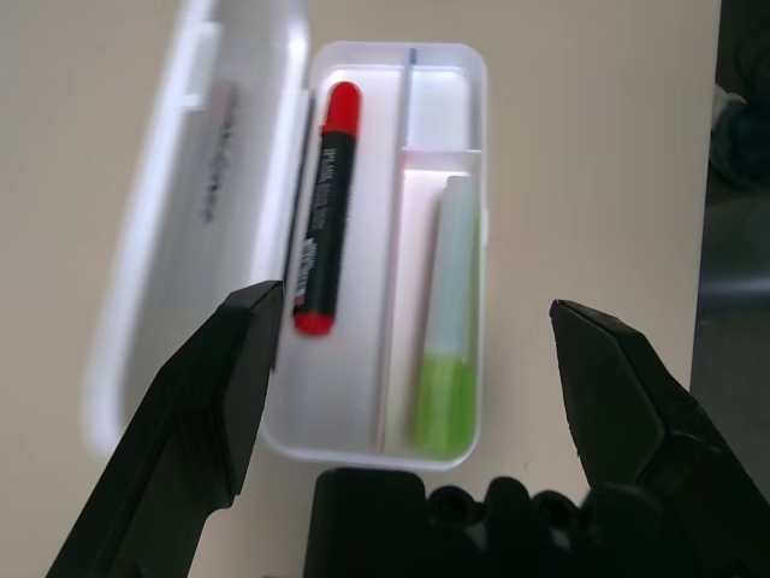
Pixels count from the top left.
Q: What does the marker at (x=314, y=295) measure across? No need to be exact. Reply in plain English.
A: The estimated width of the marker at (x=314, y=295) is 15 mm.
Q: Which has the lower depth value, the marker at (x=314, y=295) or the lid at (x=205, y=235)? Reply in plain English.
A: Measured from the camera, the closer of the marker at (x=314, y=295) and the lid at (x=205, y=235) is the lid.
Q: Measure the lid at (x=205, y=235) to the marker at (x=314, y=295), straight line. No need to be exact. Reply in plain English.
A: The estimated distance from the marker at (x=314, y=295) to the lid at (x=205, y=235) is 56 mm.
